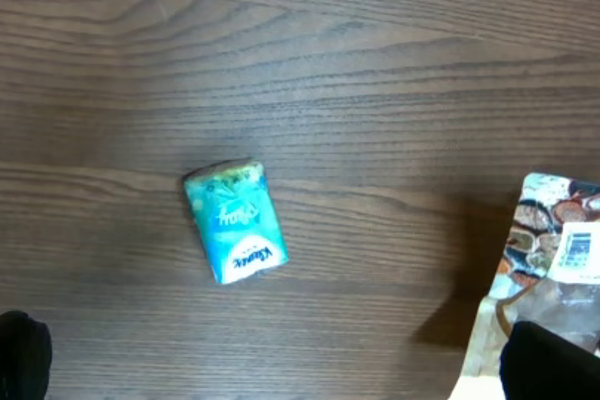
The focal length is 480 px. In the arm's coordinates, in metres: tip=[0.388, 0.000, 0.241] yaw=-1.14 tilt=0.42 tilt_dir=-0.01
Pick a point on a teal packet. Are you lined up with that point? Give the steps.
Teal packet: at (228, 194)
Going straight down, the gripper lands at: (206, 199)
Error right in the picture ≈ 0.014 m
Error up in the picture ≈ 0.004 m
Picture right, in the arm's axes = (cos(yaw), sin(yaw)) = (cos(-1.14), sin(-1.14)) = (0.418, -0.909)
Picture up, in the arm's axes = (-sin(yaw), cos(yaw)) = (0.909, 0.418)
Move = error right · picture right + error up · picture up = 0.014 · (0.418, -0.909) + 0.004 · (0.909, 0.418) = (0.009, -0.011) m
Target = tip + move = (0.388, 0.000) + (0.009, -0.011) = (0.397, -0.011) m
Distance to move = √(0.009² + (-0.011)²) = 0.014 m
Lined up (within 0.02 m)? 0.014 < 0.02, so yes
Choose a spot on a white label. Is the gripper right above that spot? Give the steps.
White label: at (597, 260)
Going straight down, the gripper lands at: (206, 199)
Error right in the picture ≈ 0.213 m
Error up in the picture ≈ -0.026 m
Picture right, in the arm's axes = (cos(yaw), sin(yaw)) = (cos(-1.14), sin(-1.14)) = (0.418, -0.909)
Picture up, in the arm's axes = (-sin(yaw), cos(yaw)) = (0.909, 0.418)
Move = error right · picture right + error up · picture up = 0.213 · (0.418, -0.909) + (-0.026) · (0.909, 0.418) = (0.065, -0.204) m
Target = tip + move = (0.388, 0.000) + (0.065, -0.204) = (0.453, -0.204) m
Distance to move = √(0.065² + (-0.204)²) = 0.214 m
Lined up (within 0.02 m)? 0.214 ≥ 0.02, so no
